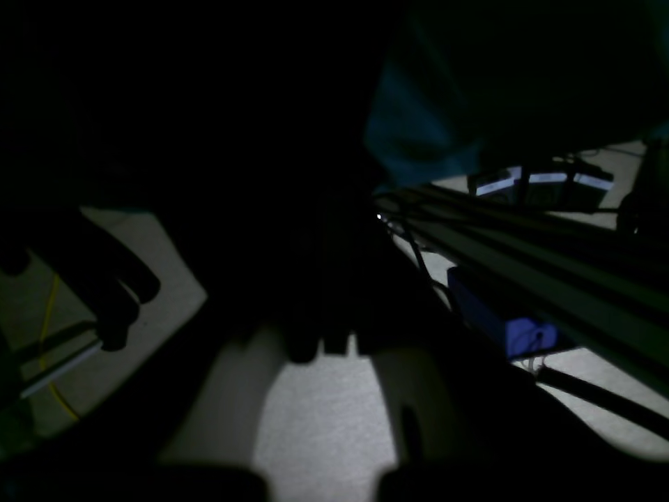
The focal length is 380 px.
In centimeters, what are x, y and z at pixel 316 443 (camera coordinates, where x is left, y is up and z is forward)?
(5.0, -52.8, 103.4)

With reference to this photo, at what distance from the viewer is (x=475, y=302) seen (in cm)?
33.9

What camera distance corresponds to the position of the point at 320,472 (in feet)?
3.494

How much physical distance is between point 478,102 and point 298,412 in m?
0.981

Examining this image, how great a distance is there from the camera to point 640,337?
20.9 cm

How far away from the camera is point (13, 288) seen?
2.695ft

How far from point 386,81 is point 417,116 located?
0.020m

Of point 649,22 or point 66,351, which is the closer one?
point 649,22

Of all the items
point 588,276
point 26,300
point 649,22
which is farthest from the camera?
point 26,300

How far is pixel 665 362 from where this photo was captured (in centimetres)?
19.8

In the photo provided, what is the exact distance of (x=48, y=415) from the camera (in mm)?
933

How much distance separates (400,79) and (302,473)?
1.145 m

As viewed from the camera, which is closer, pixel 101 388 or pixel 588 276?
pixel 588 276

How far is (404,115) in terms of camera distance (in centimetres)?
16.9

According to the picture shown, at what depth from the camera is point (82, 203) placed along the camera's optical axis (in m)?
0.163

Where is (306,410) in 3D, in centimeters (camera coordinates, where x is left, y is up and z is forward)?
(7.3, -42.3, 100.2)

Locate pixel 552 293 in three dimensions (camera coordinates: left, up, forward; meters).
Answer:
(-0.153, -0.030, 0.263)

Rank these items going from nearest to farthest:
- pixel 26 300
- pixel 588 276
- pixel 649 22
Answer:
1. pixel 649 22
2. pixel 588 276
3. pixel 26 300

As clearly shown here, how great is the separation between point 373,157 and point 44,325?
0.978 meters

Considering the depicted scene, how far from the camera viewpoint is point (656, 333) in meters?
0.202

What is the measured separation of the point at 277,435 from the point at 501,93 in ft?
3.432

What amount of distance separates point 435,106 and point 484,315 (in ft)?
0.686
